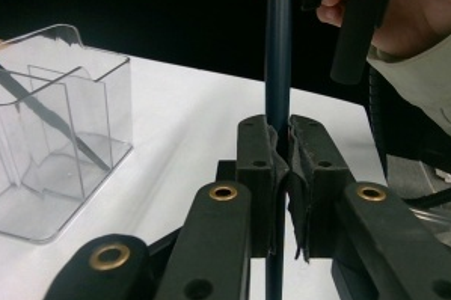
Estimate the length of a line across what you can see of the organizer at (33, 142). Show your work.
True span ≈ 14.7 cm
Edge pixels: (33, 32), (33, 240)
Span in the image = 240 - 32 = 208 px
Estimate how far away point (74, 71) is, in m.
0.193
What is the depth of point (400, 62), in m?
0.274
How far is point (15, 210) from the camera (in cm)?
20.2
